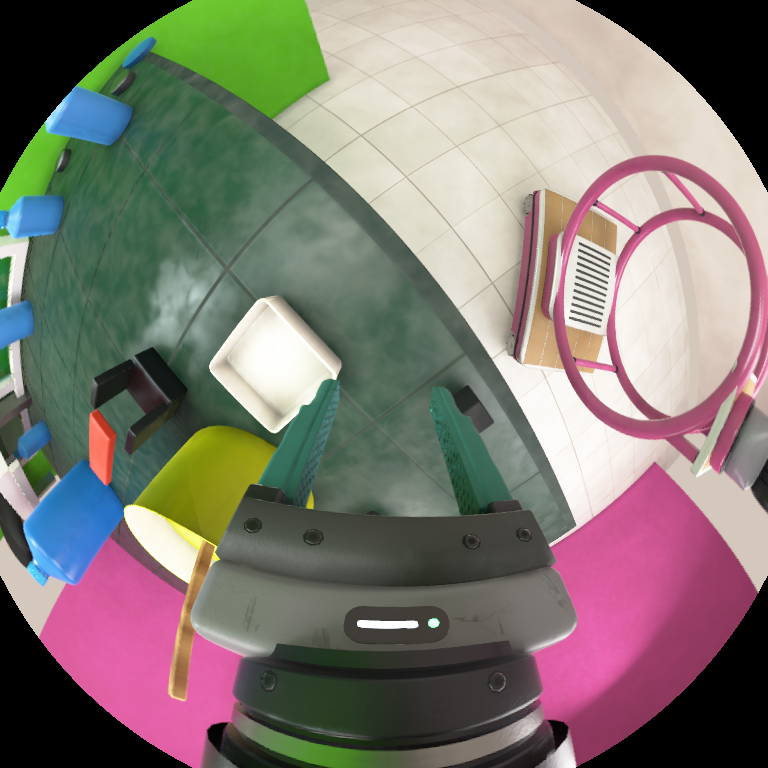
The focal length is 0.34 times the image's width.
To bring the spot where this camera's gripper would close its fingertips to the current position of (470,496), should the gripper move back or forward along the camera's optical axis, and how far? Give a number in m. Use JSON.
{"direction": "back", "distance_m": 0.085}

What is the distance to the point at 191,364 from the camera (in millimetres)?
307

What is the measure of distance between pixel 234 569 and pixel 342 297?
0.912 ft

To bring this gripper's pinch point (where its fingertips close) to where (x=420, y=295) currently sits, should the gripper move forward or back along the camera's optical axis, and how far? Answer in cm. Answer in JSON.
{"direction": "forward", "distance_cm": 11.1}

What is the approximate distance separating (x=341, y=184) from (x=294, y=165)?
0.218ft

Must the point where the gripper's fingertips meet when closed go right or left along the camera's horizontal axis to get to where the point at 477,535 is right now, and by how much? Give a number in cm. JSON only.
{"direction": "right", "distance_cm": 2.2}

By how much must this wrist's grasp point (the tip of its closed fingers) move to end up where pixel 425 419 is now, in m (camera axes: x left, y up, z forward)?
(-0.055, -0.041, 0.174)

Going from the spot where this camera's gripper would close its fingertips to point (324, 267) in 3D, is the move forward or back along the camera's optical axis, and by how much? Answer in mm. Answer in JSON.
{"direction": "forward", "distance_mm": 97}

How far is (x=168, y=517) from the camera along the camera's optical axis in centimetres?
17.4

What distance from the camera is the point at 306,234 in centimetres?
24.9

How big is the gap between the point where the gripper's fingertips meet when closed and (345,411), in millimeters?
178

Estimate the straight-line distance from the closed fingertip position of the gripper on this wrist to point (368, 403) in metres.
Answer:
0.17

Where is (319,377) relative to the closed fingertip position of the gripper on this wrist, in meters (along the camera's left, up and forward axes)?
(0.081, 0.015, 0.145)

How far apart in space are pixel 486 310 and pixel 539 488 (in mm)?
868

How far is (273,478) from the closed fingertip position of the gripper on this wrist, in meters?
0.10

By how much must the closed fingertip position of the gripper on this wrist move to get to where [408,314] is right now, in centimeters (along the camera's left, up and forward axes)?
(-2.7, 8.6, 11.9)

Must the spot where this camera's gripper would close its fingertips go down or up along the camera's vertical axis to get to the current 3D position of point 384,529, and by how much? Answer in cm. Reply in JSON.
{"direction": "down", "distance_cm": 2.7}

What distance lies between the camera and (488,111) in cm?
66.1

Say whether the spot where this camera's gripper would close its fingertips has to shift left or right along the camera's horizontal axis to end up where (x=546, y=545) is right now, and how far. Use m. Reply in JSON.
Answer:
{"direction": "right", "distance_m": 0.040}

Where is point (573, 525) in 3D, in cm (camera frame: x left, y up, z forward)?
(-50.5, -37.7, 48.5)
